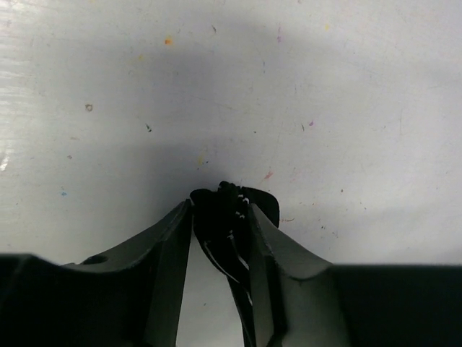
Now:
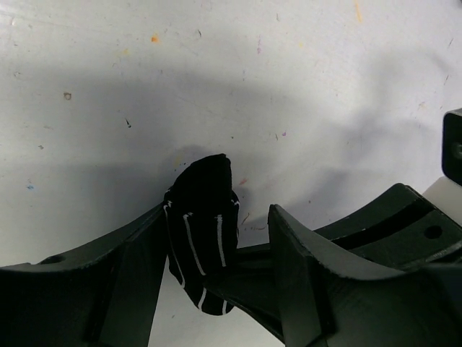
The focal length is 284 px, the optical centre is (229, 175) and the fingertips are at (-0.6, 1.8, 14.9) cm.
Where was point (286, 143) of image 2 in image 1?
[314, 133]
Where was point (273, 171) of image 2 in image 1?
[300, 163]
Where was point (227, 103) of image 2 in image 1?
[247, 98]
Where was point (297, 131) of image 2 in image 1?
[325, 120]
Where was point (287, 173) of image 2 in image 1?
[316, 164]
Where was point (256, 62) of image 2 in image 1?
[277, 52]
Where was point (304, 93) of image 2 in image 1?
[332, 79]
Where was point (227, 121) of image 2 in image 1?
[248, 116]
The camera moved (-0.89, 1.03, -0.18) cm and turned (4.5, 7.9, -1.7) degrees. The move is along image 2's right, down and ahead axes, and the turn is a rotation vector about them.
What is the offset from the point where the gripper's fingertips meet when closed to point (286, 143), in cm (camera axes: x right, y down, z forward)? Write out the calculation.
Same point in image 1: (314, 133)
Lens distortion: small
With the camera's turn undone = (314, 133) rotated by (-4.5, -7.9, 1.7) degrees = (273, 158)
Disparity in y = 158 − 143 = 15 px
Pixels from centre = 158 − 175 = -17 px
Depth = (focal length × move down − pixels from centre × move ahead) / disparity = (284 × 1.03 − (-17) × (-0.18)) / 15 = (292.52 − 3.06) / 15 = 289.46 / 15 = 19.3 cm
Right of the camera = (x − centre x) × depth / focal length = (286 − 229) × 19.3 / 284 = 3.9 cm
Down from the camera = (y − centre y) × depth / focal length = (143 − 175) × 19.3 / 284 = -2.2 cm
Offset = (right, down, depth) − fingertips = (3.9, -2.2, 19.3) − (-0.6, 1.8, 14.9) = (4.5, -4.0, 4.4) cm
Would closing now pinch that exact spot? no
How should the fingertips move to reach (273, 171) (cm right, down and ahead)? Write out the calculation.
Same point in image 1: (300, 163)
Lens distortion: small
With the camera's turn undone = (300, 163) rotated by (-4.5, -7.9, 1.7) degrees = (260, 187)
Disparity in y = 187 − 171 = 16 px
Pixels from centre = 187 − 175 = 12 px
Depth = (focal length × move down − pixels from centre × move ahead) / disparity = (284 × 1.03 − 12 × (-0.18)) / 16 = (292.52 − (-2.16)) / 16 = 294.68 / 16 = 18.4 cm
Right of the camera = (x − centre x) × depth / focal length = (273 − 229) × 18.4 / 284 = 2.9 cm
Down from the camera = (y − centre y) × depth / focal length = (171 − 175) × 18.4 / 284 = -0.3 cm
Offset = (right, down, depth) − fingertips = (2.9, -0.3, 18.4) − (-0.6, 1.8, 14.9) = (3.5, -2.1, 3.5) cm
Would closing now pinch that exact spot? no
